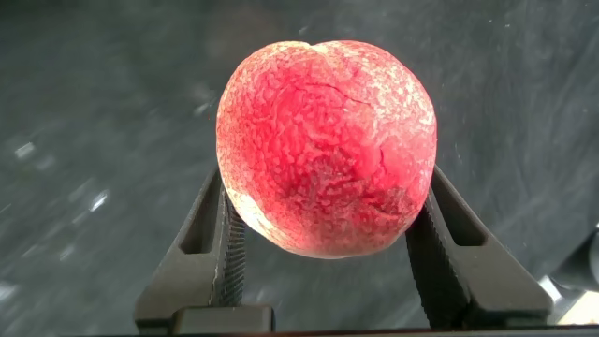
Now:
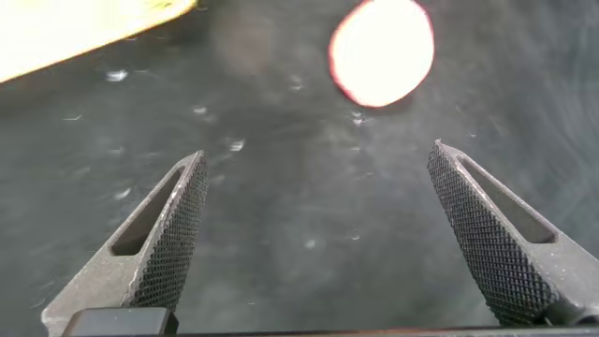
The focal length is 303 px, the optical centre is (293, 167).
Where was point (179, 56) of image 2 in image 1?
out of view
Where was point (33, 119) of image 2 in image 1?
out of view
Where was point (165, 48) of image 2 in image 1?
out of view
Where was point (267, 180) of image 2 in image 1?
[142, 247]
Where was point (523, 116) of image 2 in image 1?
[489, 143]
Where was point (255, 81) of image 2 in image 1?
[128, 100]
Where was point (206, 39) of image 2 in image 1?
[22, 13]
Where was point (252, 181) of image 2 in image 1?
[119, 251]
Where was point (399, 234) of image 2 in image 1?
[310, 288]
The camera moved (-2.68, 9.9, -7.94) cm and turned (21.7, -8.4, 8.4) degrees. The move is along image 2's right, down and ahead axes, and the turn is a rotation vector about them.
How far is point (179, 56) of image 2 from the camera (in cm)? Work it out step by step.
Same point in image 1: out of view, so can't triangulate
Depth ≈ 21.5 cm
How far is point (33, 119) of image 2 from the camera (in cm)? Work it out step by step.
Same point in image 1: out of view, so can't triangulate
Depth ≈ 18.1 cm
